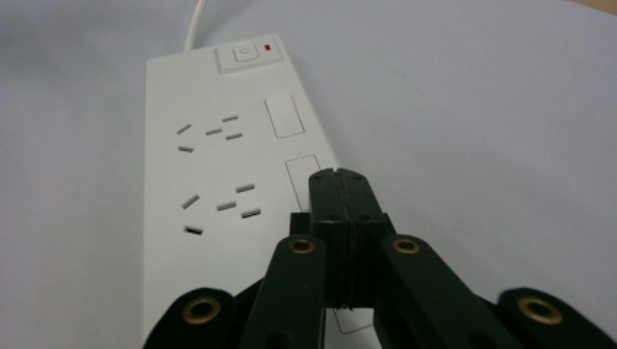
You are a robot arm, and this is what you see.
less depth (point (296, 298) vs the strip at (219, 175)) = Point (296, 298).
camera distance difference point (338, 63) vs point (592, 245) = 8 cm.
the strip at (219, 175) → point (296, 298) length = 10 cm.
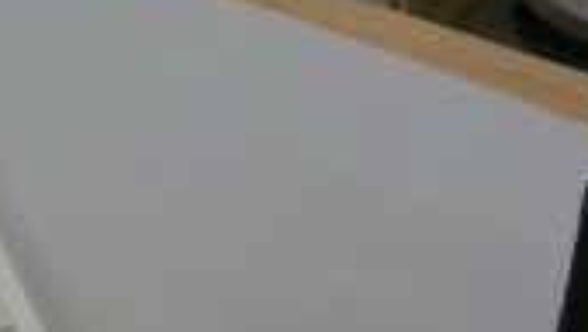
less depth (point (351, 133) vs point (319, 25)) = Point (351, 133).
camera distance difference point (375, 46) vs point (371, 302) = 20 cm.
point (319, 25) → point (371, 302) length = 25 cm.
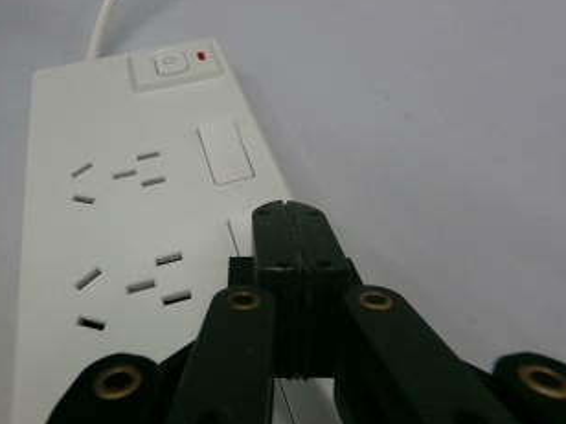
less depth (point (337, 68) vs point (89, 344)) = Point (89, 344).
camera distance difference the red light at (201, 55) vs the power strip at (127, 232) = 5 cm.
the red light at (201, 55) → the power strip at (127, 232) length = 9 cm.
